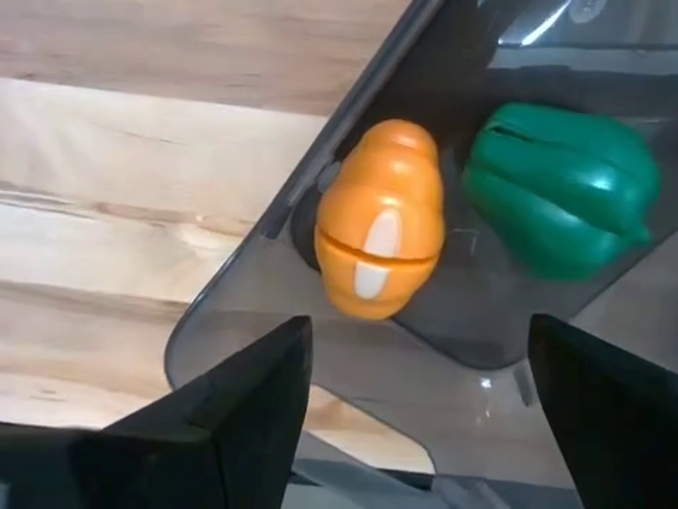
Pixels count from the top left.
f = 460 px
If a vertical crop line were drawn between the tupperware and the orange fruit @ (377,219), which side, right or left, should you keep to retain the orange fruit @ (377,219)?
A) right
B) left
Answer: A
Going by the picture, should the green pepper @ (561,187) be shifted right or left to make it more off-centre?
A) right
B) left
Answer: A
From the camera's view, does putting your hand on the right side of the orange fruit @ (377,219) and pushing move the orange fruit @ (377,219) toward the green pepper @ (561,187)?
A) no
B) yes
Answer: A
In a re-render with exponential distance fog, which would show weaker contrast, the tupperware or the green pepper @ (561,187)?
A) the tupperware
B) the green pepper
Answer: A
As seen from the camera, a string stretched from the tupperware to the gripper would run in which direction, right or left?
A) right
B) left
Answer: A
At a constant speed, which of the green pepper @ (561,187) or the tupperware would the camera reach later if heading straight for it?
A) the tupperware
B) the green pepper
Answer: A
